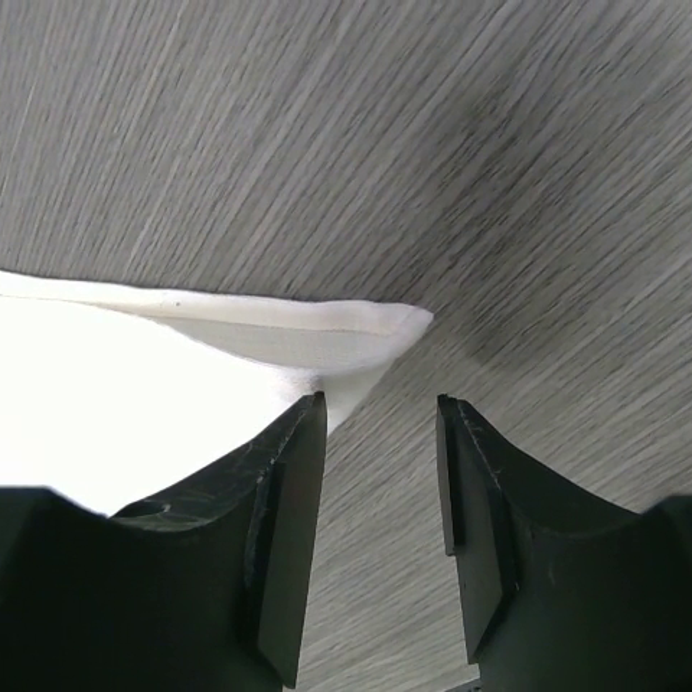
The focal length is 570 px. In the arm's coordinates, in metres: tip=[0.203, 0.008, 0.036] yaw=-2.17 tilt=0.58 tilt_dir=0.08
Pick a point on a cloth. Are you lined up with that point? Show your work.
Cloth: at (97, 392)
Where the gripper would land: (414, 373)
Gap right in the image ≈ -0.131 m
Gap up in the image ≈ -0.033 m
Image right, in the arm's axes = (cos(yaw), sin(yaw)) = (cos(-2.17), sin(-2.17)) = (-0.564, -0.826)
Image up, in the arm's axes = (-sin(yaw), cos(yaw)) = (0.826, -0.564)
Move = gap right · image right + gap up · image up = -0.131 · (-0.564, -0.826) + (-0.033) · (0.826, -0.564) = (0.047, 0.127) m
New position = tip + move = (0.203, 0.008) + (0.047, 0.127) = (0.250, 0.135) m
Distance to move = √(0.047² + 0.127²) = 0.135 m
Lined up (within 0.02 m)? 0.135 ≥ 0.02, so no
